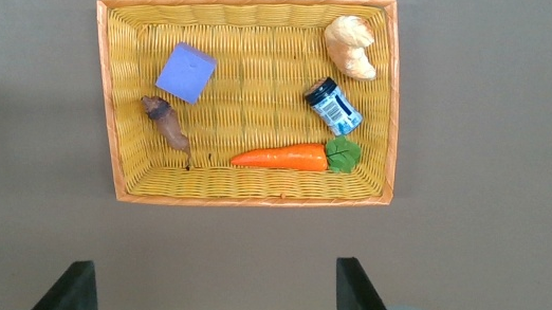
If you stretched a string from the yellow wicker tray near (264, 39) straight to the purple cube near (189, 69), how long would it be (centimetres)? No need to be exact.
12
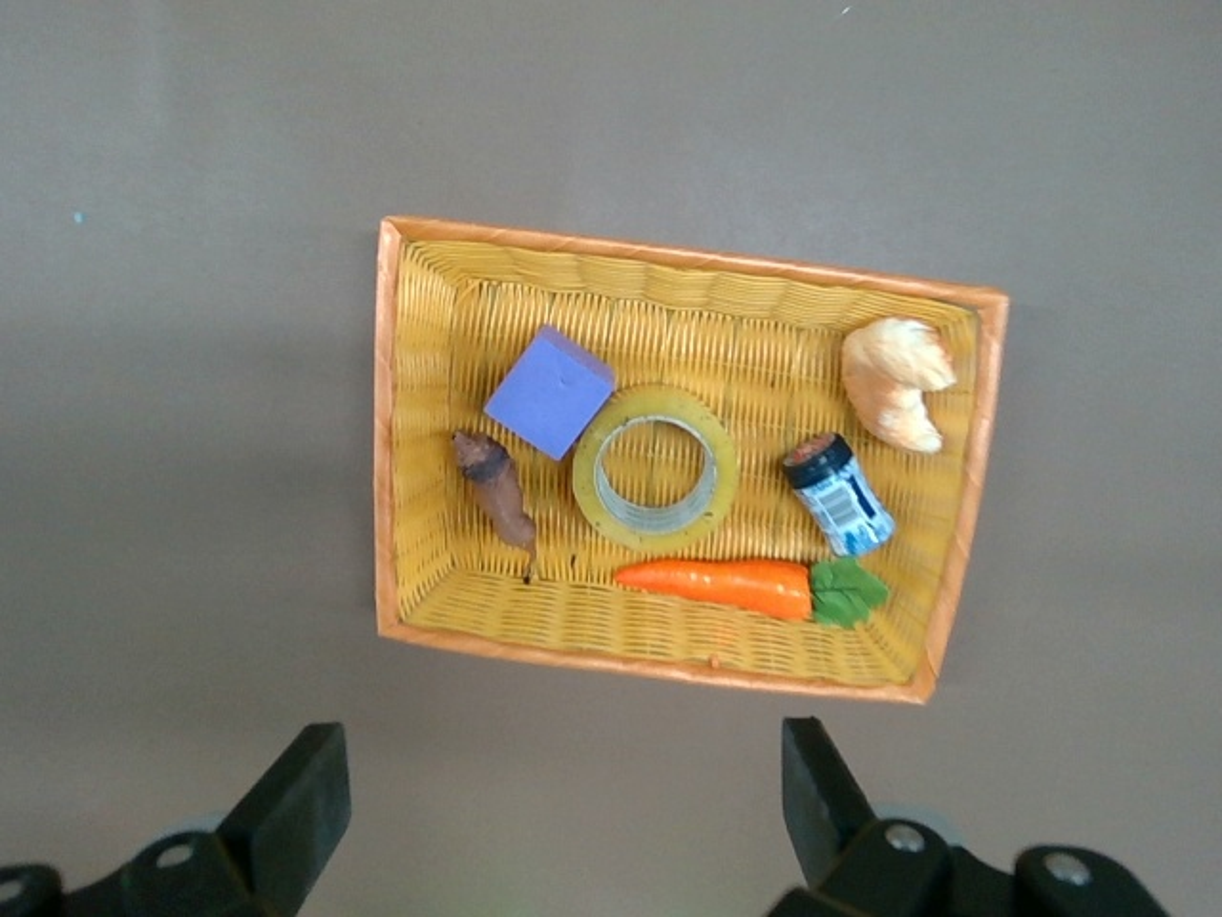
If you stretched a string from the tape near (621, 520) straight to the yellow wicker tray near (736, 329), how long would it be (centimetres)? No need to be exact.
16
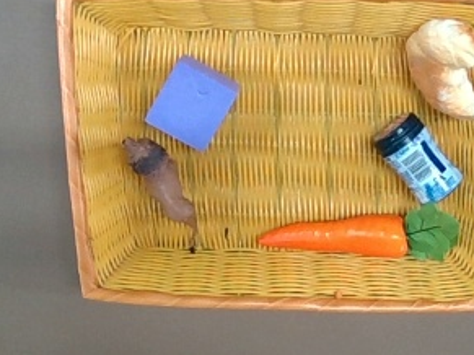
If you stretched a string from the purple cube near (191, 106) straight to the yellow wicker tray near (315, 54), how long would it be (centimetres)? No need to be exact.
13
